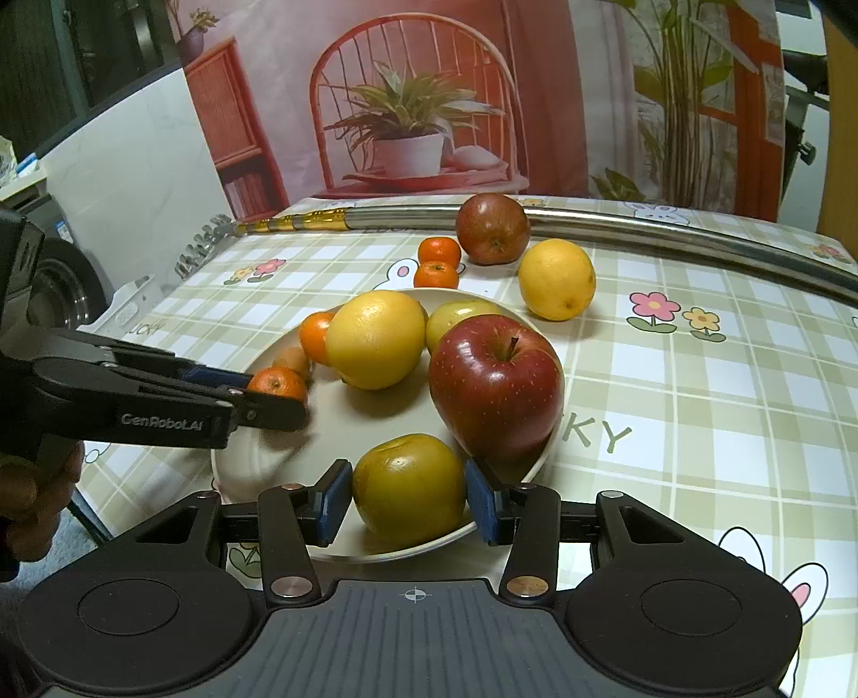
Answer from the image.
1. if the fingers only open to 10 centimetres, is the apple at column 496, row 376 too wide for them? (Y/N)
N
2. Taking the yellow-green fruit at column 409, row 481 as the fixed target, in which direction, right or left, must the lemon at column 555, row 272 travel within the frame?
Left
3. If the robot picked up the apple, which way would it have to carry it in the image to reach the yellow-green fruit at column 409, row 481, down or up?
Down
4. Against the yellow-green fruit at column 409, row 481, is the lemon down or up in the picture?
Up
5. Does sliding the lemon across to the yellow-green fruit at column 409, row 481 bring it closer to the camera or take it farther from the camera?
Closer
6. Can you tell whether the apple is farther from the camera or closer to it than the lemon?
Closer
